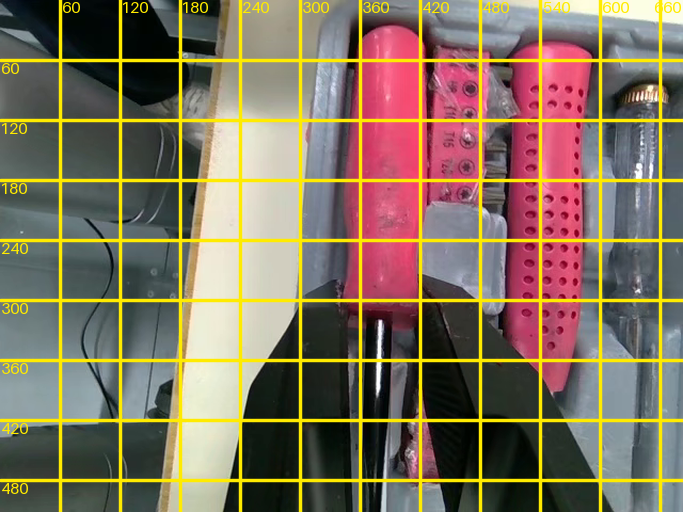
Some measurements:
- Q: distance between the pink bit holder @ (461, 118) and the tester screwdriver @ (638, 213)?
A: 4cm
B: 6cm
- B
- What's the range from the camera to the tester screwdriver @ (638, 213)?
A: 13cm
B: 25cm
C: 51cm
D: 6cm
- A
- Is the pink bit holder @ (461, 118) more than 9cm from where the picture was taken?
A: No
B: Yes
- B
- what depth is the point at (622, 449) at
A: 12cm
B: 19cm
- A
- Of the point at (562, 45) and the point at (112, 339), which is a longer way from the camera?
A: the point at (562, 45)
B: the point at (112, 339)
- B
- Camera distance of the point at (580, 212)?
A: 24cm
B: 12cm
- B
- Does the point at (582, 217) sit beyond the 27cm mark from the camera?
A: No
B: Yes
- A
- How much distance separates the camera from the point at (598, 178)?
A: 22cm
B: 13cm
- B
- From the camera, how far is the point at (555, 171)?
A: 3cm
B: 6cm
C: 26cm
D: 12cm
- D
